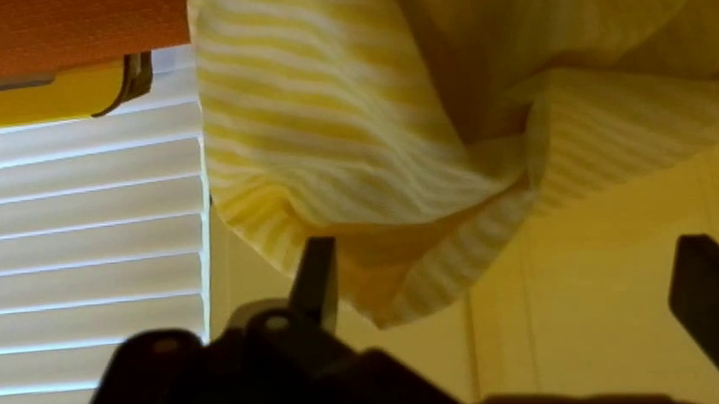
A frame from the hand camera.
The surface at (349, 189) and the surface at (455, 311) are thirteen centimetres apart.
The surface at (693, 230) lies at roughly twenty-seven centimetres from the camera.
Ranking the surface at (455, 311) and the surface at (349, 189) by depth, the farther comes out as the surface at (455, 311).
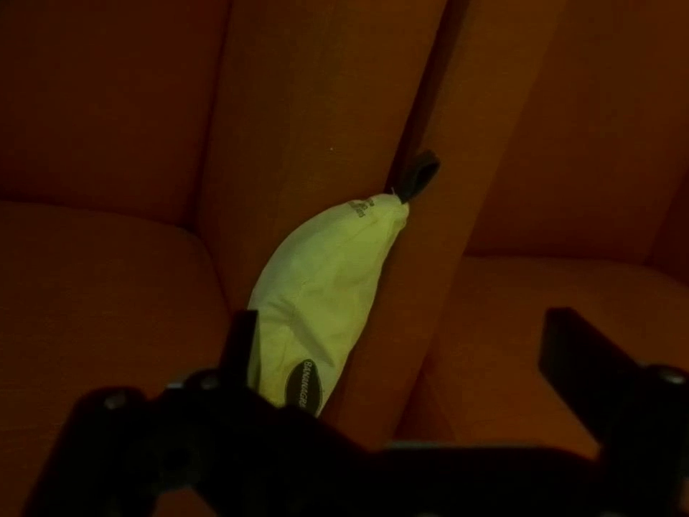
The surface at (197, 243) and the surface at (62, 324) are seventeen centimetres apart.
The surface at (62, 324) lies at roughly thirty-six centimetres from the camera.
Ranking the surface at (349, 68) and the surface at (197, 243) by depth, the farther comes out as the surface at (197, 243).
